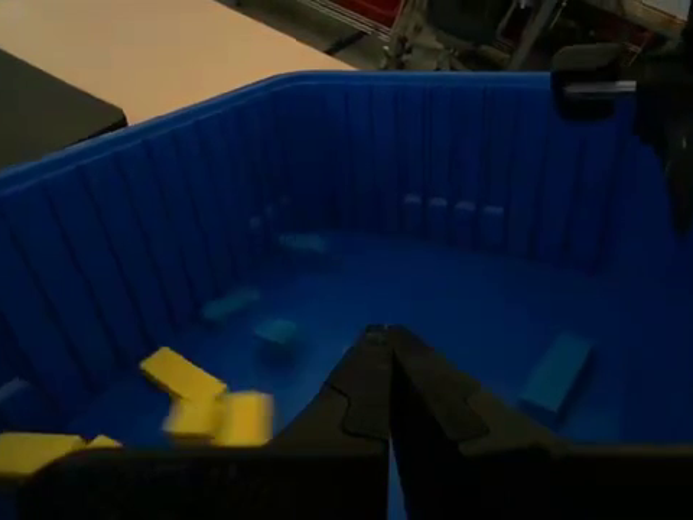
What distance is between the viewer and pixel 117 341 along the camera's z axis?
0.941 ft

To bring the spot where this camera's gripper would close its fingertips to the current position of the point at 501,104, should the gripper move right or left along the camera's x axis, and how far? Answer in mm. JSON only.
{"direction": "right", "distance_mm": 97}

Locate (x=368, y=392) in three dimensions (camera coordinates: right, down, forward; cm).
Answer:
(0.3, 2.0, 7.1)

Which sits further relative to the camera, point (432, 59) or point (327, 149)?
point (432, 59)

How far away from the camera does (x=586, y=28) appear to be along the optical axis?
2323 mm

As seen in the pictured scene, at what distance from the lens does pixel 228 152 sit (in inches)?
13.45

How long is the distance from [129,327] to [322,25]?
11.416ft

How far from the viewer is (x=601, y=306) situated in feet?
1.016

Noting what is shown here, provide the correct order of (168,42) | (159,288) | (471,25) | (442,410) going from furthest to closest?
(471,25), (168,42), (159,288), (442,410)

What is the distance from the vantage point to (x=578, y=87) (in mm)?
277

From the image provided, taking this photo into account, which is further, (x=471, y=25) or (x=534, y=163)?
(x=471, y=25)

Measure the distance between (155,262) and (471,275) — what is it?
0.223m

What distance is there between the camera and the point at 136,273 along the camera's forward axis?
292mm

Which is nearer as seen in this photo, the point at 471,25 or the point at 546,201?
the point at 546,201

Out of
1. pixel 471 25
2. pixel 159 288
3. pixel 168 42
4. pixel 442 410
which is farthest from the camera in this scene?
pixel 471 25

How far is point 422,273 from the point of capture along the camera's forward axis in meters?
0.357

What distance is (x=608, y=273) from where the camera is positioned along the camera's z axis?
0.331 metres

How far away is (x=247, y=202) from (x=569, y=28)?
2.647 meters

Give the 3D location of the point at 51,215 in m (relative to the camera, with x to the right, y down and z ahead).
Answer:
(-0.157, -0.023, 0.246)

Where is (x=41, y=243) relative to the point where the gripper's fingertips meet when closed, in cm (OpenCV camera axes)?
(-17.0, -2.9, 13.3)

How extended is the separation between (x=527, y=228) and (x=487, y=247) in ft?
0.111

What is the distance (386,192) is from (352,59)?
3024mm

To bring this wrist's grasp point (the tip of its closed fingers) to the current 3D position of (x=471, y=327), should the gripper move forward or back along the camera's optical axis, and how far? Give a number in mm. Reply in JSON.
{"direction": "forward", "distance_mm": 195}

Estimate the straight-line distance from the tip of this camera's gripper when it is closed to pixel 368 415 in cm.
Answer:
4.6

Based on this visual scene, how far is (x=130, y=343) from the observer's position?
295mm

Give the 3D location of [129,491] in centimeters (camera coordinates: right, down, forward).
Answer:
(-1.7, 1.8, 3.6)

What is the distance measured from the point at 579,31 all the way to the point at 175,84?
7.609 ft
